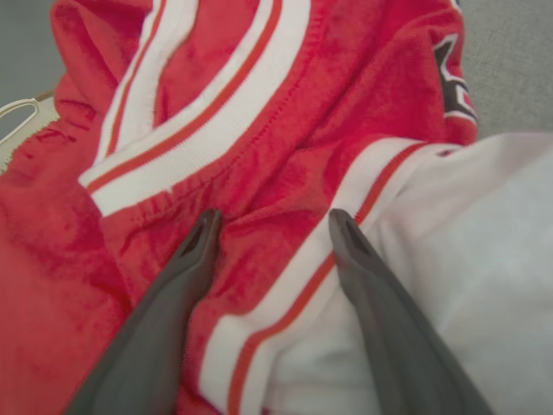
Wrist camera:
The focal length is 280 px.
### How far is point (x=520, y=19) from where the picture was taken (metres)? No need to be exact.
~0.15 metres

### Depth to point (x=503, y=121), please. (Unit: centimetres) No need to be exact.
~12 centimetres

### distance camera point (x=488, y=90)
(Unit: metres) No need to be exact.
~0.13 metres

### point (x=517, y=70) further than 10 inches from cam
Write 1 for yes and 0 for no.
0

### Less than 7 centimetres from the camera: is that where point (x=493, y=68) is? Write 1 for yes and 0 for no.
0

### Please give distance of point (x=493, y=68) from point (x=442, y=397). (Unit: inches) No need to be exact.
~6 inches

